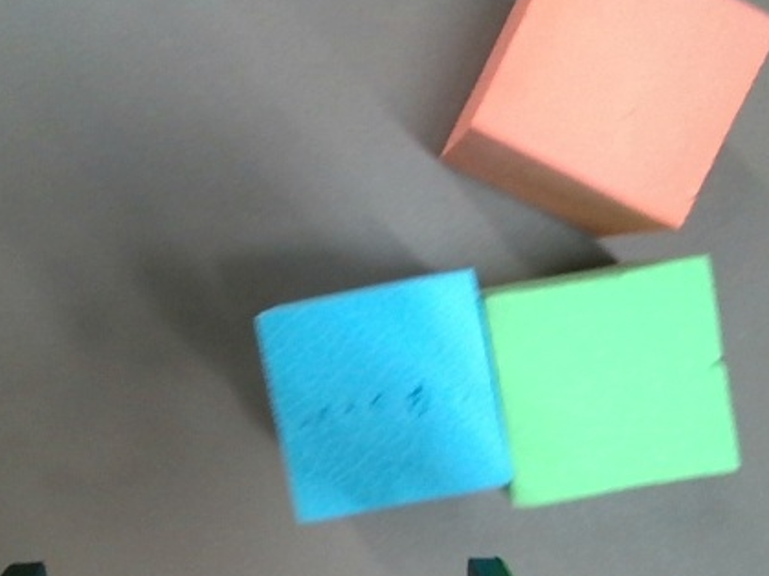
fingertips to the blue block at (x=384, y=391) (cm; use signs: + is right and up and forward) ... [3.1, 3.7, 2.5]
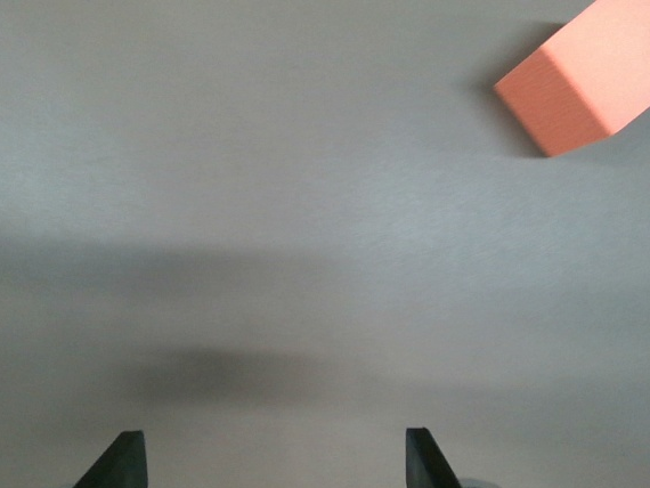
fingertips to the orange block at (x=588, y=80) (cm; count right and up and forward as positive) ... [15.6, 15.1, 7.6]
